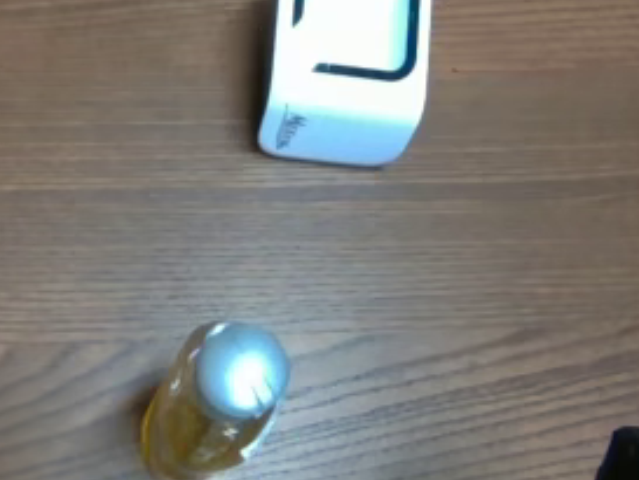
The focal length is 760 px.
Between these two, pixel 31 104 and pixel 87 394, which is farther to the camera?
pixel 31 104

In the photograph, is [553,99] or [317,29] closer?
[317,29]

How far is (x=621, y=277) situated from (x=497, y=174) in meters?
0.098

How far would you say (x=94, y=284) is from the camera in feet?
1.349

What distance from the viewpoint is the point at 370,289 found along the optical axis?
1.490 ft

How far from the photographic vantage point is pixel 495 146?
513 mm

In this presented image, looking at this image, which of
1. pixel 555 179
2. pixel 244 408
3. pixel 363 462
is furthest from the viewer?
pixel 555 179

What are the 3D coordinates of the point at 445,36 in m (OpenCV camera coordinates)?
(0.087, -0.142, 0.535)

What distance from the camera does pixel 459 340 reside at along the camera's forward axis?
1.503ft

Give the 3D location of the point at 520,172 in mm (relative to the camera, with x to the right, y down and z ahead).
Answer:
(129, -45, 511)

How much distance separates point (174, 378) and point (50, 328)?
0.476ft

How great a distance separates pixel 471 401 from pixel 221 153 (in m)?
0.204

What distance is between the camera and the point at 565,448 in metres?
0.453

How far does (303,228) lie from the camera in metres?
0.457

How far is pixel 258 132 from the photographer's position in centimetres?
44.6

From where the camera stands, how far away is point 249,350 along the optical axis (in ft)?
0.827

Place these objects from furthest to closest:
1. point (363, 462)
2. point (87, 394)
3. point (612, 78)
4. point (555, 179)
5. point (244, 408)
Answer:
point (612, 78)
point (555, 179)
point (363, 462)
point (87, 394)
point (244, 408)

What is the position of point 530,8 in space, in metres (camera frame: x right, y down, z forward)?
(0.152, -0.169, 0.565)

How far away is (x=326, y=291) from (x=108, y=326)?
126mm

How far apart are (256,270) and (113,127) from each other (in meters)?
0.122

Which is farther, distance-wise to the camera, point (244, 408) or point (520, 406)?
point (520, 406)

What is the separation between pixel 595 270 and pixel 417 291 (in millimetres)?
121

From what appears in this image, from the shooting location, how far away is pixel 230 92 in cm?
47.6
